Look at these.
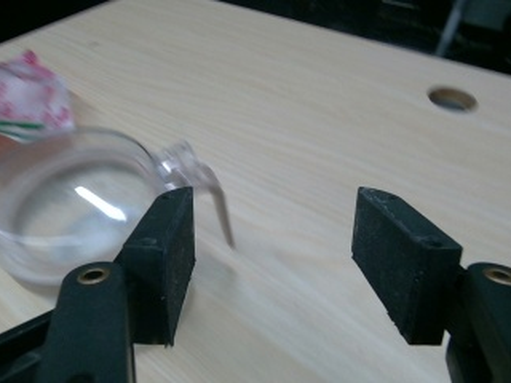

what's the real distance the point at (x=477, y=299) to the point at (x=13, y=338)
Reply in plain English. Just about 8.3 centimetres.
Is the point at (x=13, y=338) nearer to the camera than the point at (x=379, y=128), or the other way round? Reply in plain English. the point at (x=13, y=338)
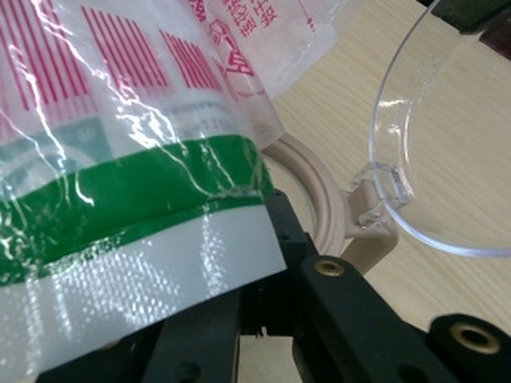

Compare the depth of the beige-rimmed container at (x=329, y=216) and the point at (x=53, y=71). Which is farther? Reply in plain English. The more distant is the beige-rimmed container at (x=329, y=216).
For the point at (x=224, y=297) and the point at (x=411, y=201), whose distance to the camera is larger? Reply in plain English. The point at (x=411, y=201) is the more distant one.
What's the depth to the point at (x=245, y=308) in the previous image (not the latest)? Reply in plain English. About 22.0 centimetres from the camera.
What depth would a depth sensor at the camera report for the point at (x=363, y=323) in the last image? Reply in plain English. I'd say 6.0 centimetres.
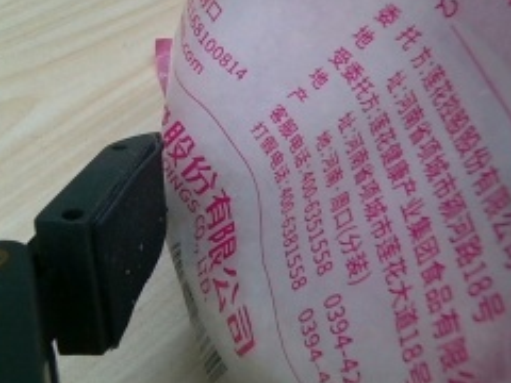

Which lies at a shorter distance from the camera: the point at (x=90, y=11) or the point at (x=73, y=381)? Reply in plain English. The point at (x=73, y=381) is closer to the camera.
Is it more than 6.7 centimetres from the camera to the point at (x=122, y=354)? Yes.
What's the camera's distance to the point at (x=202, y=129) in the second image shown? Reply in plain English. Looks like 7.2 centimetres.
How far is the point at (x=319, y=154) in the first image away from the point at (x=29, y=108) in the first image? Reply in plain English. roughly 26.1 centimetres
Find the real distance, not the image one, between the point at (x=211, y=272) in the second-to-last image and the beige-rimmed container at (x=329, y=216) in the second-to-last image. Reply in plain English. About 7.1 centimetres, straight-line.
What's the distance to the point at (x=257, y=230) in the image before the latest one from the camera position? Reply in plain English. About 7.5 centimetres.
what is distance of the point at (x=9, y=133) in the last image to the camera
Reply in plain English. Its depth is about 15.9 centimetres.
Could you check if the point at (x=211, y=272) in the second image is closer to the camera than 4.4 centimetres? No.
